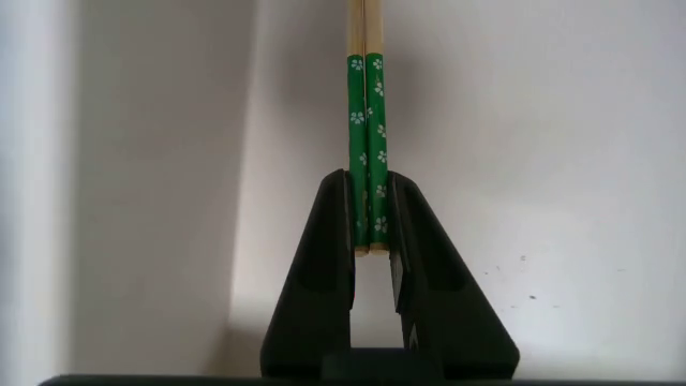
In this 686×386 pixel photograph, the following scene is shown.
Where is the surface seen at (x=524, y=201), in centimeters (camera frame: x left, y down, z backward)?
(-10.8, 0.5, -20.5)

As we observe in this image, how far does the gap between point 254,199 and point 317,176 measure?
47 millimetres

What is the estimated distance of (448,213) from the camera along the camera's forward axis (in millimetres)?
214

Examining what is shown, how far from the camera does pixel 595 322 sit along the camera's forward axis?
21.0 centimetres

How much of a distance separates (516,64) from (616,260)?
12.6 centimetres

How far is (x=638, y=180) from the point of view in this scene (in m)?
0.191

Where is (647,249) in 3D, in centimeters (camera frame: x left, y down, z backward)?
(-17.4, 3.2, -19.7)

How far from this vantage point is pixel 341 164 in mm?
223

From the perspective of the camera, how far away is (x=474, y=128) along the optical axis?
20.4 centimetres

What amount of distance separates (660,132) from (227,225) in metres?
0.255

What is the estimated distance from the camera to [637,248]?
19.8 centimetres

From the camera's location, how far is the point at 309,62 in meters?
0.217

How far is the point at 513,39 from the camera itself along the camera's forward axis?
0.636 ft
